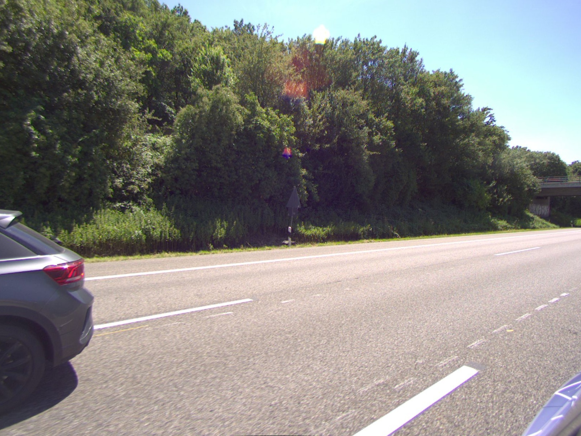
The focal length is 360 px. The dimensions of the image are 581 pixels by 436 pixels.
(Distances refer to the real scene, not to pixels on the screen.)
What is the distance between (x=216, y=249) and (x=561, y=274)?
455 inches

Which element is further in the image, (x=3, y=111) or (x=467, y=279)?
(x=3, y=111)

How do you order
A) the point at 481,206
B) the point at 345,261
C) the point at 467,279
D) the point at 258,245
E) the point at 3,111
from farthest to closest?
the point at 481,206 → the point at 258,245 → the point at 3,111 → the point at 345,261 → the point at 467,279

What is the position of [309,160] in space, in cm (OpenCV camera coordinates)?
(129, -387, 2500)

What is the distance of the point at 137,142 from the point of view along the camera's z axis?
2046cm

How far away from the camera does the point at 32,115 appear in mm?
12317

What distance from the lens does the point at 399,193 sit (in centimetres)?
3190

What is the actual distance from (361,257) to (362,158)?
14948mm

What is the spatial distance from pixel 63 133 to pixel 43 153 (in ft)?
3.69

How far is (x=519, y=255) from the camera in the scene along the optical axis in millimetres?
13636

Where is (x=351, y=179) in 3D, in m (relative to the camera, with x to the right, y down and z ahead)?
(4.37, -2.68, 26.04)

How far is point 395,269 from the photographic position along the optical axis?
9.92 meters

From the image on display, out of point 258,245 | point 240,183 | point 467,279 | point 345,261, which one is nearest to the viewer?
point 467,279

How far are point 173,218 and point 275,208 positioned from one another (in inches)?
290

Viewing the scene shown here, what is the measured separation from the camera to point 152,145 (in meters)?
21.0

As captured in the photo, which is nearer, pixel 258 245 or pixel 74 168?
pixel 74 168

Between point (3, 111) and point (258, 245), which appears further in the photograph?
point (258, 245)

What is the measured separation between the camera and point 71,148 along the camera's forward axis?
44.1 feet

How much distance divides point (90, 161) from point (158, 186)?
139 inches

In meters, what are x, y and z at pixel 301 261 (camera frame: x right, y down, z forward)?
(0.33, 1.30, 11.25)

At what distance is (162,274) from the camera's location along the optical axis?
8.55m

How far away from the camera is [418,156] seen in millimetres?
32650

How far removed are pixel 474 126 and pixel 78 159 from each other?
41.8m
